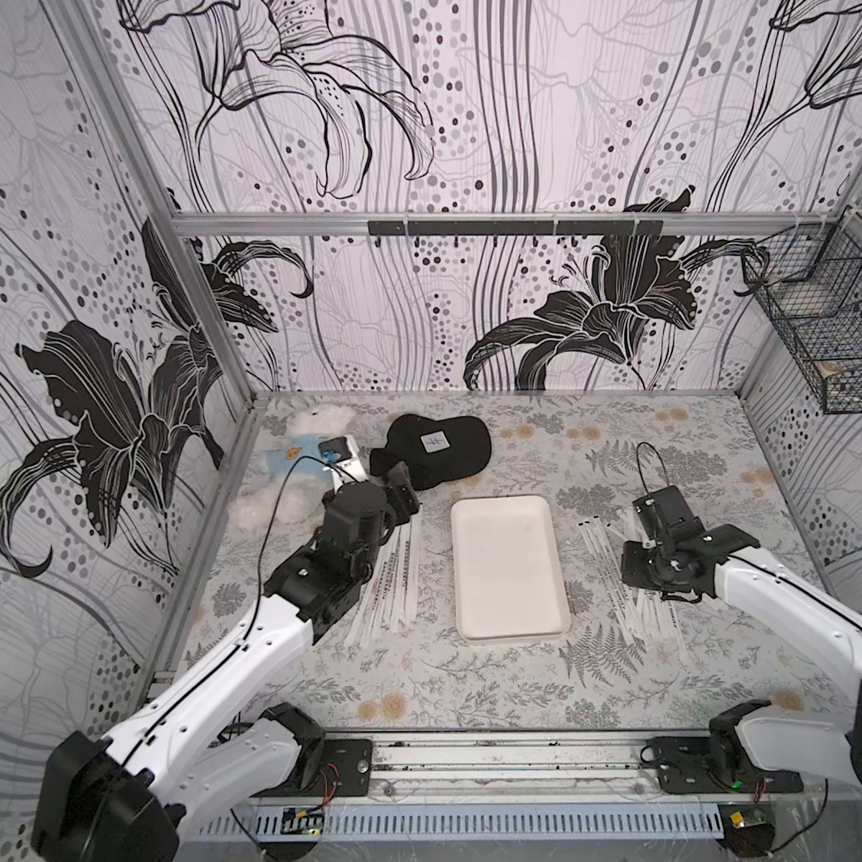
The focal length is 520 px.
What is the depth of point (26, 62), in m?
0.649
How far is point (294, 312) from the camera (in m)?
1.107
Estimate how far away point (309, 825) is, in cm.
74.1
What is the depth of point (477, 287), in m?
1.073
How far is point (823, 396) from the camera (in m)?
0.764
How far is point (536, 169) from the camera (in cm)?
88.9
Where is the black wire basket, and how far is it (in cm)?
(853, 319), 90.6 cm
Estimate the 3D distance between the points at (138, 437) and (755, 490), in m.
1.158
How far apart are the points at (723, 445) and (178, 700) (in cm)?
108.5
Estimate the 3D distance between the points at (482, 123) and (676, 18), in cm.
29.9
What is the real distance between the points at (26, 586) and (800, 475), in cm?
132.7
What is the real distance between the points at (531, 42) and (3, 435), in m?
0.867
